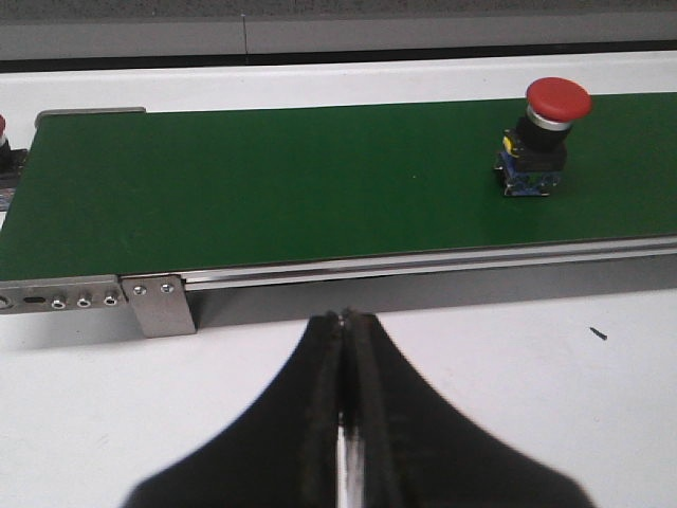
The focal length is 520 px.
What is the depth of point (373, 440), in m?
0.068
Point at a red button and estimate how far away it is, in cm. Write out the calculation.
Pixel: (557, 100)
Endpoints: (528, 100), (590, 100)
Size in the image = 590 - 528 = 62 px
Actual size: about 3.6 cm
Depth = focal length * actual size / size in the image = 520 * 3.6 / 62 = 30.2 cm
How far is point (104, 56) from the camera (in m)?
0.542
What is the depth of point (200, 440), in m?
0.312
